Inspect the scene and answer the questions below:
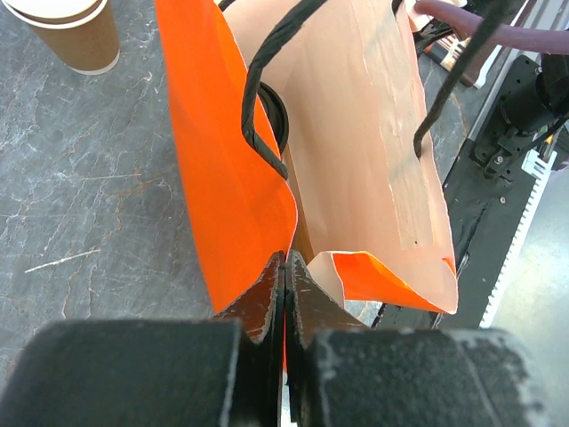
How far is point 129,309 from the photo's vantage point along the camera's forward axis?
34.8cm

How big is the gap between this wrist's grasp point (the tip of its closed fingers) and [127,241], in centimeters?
26.9

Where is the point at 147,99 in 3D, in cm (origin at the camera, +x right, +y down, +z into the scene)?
(-16.3, -13.2, 39.6)

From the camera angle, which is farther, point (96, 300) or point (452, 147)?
point (452, 147)

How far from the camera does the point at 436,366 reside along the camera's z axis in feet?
0.104

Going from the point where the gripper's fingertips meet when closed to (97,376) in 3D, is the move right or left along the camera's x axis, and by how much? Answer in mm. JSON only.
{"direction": "left", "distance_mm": 16}

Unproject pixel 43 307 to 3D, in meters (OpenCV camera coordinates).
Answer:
(-0.238, 0.089, 0.333)

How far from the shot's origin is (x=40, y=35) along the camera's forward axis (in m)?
0.320

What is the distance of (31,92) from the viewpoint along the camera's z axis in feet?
1.223

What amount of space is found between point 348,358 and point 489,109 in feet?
1.811

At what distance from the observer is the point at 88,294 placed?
343mm

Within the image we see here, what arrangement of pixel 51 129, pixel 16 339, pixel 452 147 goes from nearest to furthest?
pixel 16 339
pixel 51 129
pixel 452 147

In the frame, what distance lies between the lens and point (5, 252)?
1.104 ft

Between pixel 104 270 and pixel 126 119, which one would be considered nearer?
pixel 104 270

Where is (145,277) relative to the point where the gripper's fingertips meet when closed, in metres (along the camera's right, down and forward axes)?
(-0.147, 0.045, 0.208)

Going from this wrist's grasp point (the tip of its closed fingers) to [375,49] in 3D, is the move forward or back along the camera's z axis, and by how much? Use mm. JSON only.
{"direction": "forward", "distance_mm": 64}

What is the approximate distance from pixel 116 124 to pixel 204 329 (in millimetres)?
410

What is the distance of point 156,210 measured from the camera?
37.3 centimetres

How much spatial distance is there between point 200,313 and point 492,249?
1.187 ft

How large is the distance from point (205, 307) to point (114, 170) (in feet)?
0.579

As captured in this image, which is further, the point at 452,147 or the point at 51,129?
the point at 452,147

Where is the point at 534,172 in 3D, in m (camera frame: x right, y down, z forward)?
(0.341, -0.059, 0.479)

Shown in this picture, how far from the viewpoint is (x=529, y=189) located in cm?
46.9

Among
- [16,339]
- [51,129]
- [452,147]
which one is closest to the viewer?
[16,339]

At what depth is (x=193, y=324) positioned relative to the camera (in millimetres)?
35

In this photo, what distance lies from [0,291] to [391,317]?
0.401m

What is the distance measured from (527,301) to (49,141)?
1.933 ft
